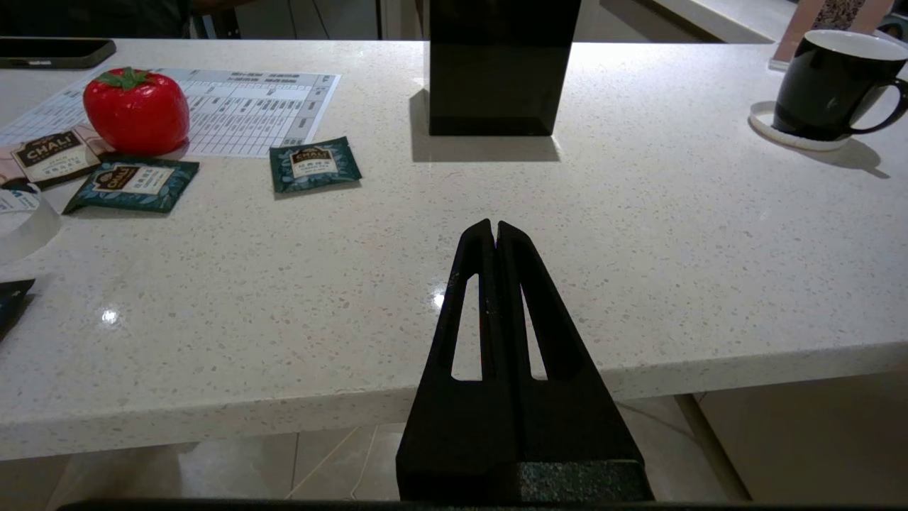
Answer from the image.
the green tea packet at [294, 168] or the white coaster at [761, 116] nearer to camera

The green tea packet

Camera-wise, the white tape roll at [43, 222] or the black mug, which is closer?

The white tape roll

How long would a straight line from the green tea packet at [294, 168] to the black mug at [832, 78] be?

Roughly 52.3 centimetres

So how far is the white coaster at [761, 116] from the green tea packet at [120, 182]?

Roughly 65.1 centimetres

